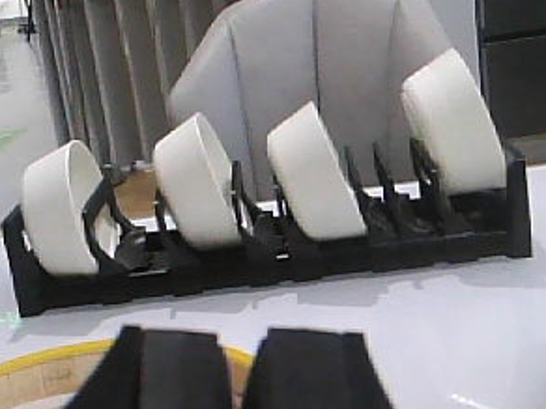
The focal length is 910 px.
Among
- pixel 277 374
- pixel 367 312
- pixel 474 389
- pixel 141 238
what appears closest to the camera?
pixel 277 374

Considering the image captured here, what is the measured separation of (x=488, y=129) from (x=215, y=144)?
0.224m

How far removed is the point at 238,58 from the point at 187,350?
1.518 m

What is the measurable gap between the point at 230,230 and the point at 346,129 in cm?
89.3

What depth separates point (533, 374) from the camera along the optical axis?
1.743 ft

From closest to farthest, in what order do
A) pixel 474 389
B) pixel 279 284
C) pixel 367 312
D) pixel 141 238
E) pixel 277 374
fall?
pixel 277 374
pixel 474 389
pixel 367 312
pixel 279 284
pixel 141 238

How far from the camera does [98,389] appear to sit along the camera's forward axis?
9.7 cm

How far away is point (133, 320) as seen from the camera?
0.678 metres

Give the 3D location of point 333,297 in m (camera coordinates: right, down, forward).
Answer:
(0.044, 0.068, 0.671)

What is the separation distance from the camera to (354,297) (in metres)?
0.666

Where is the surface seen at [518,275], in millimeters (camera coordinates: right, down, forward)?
(175, 51, 665)

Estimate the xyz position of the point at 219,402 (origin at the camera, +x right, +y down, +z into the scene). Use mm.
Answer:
(-6, 21, 98)

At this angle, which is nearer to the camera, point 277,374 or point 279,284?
point 277,374

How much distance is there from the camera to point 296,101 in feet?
5.282

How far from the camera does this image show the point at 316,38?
160.9 cm

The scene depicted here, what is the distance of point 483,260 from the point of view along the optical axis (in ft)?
2.294

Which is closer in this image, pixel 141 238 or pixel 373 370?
pixel 373 370

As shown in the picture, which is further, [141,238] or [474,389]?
[141,238]

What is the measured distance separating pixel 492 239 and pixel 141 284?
0.883 feet

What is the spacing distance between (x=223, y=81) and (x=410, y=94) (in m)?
0.895

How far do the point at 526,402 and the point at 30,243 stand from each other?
39.4cm

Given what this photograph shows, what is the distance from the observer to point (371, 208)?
76.4cm

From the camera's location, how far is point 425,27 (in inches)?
59.34
